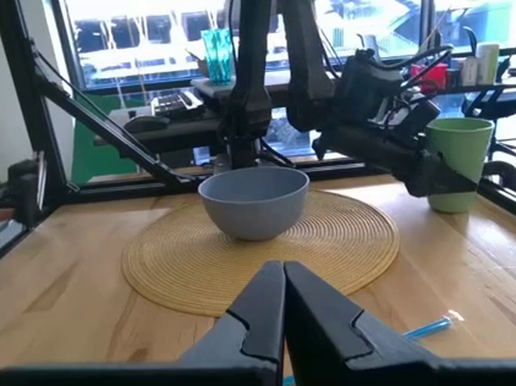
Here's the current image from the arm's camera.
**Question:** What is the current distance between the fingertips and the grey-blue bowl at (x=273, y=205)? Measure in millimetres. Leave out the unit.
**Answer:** 356

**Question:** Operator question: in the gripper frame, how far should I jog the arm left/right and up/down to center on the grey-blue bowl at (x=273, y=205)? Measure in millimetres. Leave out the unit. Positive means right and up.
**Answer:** 16, -104

